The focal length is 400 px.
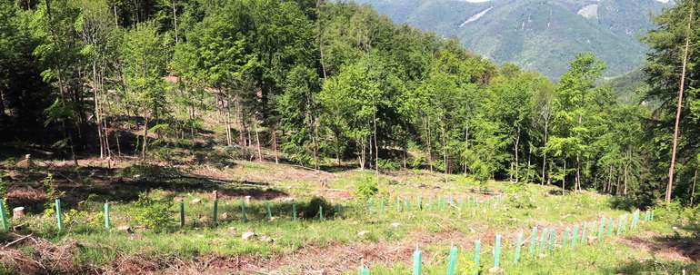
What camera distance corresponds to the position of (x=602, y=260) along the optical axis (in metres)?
13.6

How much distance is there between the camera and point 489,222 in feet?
65.9

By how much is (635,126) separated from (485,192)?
26212mm

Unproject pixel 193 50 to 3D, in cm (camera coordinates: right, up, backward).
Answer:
(-1706, 950, -4356)

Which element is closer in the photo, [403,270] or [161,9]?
[403,270]

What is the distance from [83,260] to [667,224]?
2839 centimetres

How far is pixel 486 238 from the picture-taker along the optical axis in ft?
53.8

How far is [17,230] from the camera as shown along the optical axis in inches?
434

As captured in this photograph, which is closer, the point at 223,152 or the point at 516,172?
the point at 223,152

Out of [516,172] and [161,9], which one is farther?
[161,9]

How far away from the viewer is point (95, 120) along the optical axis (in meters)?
37.7

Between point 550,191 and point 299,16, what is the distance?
39.8m

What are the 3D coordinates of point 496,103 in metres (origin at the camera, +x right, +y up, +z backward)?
(20.18, 4.62, -55.03)

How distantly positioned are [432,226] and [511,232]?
3902 mm

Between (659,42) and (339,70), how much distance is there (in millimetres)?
44572

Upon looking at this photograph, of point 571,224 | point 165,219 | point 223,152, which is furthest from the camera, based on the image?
point 223,152

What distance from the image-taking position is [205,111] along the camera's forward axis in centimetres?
4891

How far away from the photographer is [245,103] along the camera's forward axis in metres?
43.0

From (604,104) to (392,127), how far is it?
3127cm

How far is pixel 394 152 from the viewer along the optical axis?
5884 cm

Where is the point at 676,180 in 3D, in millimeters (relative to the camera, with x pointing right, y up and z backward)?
(39263, -5133, -48094)

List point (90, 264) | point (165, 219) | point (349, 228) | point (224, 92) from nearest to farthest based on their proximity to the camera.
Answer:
1. point (90, 264)
2. point (165, 219)
3. point (349, 228)
4. point (224, 92)

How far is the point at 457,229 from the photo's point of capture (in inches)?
703
